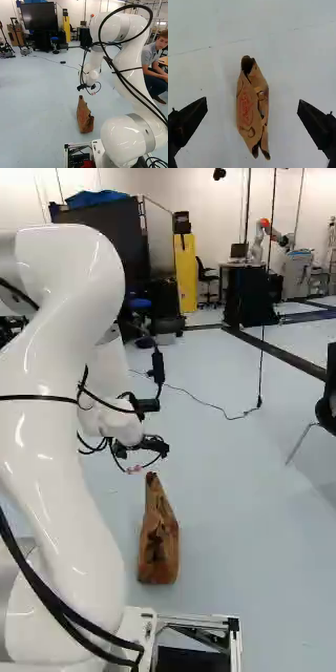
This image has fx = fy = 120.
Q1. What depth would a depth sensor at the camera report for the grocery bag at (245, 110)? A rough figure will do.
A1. about 23 inches

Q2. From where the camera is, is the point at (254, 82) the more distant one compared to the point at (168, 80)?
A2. no

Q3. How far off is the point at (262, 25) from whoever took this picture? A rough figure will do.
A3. about 32 inches

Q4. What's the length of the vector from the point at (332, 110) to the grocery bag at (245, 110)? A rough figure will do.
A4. about 23 inches

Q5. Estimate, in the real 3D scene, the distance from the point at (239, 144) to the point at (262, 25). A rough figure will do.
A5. about 32 inches

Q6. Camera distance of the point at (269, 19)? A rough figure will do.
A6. about 32 inches

